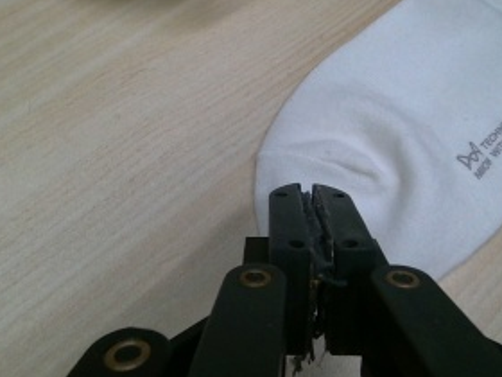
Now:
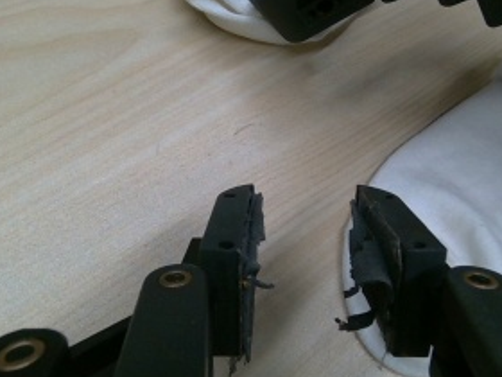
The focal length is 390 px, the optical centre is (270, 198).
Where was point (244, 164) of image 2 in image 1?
[134, 116]
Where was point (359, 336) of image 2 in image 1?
hidden
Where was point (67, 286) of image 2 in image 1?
out of view
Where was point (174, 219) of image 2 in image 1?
[48, 187]
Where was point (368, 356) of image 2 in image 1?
hidden
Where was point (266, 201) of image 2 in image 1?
[158, 158]
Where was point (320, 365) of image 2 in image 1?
hidden
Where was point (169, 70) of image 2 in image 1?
[43, 15]
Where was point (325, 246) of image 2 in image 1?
[228, 203]
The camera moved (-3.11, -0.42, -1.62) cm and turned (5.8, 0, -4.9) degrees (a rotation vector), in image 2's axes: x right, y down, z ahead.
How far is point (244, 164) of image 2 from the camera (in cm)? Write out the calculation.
Same point in image 1: (134, 116)
Lens distortion: small
Without the rotation = (134, 116) rotated by (-5.8, 0, 4.9) degrees = (142, 145)
Disparity in x = 142 - 244 = -102 px
Pixels from centre = 142 - 270 = -128 px
Depth = (focal length · move right - pixels from centre · move ahead) / disparity = (390 · (-3.11) - (-128) · (-1.62)) / (-102) = (-1212.9 - 207.36) / (-102) = -1420.26 / (-102) = 13.9 cm
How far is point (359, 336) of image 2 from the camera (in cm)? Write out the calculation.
Same point in image 1: hidden, so can't triangulate
Depth by eye ≈ 11.8 cm
